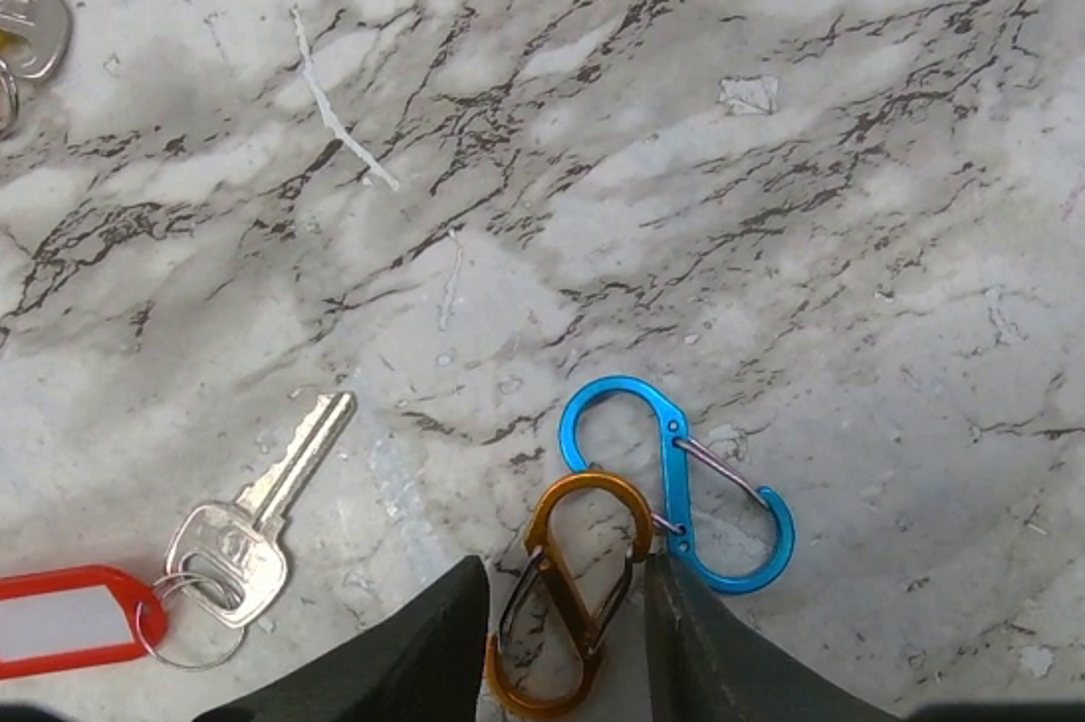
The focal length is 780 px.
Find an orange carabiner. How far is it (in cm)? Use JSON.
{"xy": [586, 625], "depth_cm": 15.3}
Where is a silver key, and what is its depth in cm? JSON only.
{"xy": [233, 536], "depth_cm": 15.7}
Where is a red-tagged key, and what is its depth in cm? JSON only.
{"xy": [62, 619], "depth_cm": 15.4}
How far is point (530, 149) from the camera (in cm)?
15.4
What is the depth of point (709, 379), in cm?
15.2
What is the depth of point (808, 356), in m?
0.15
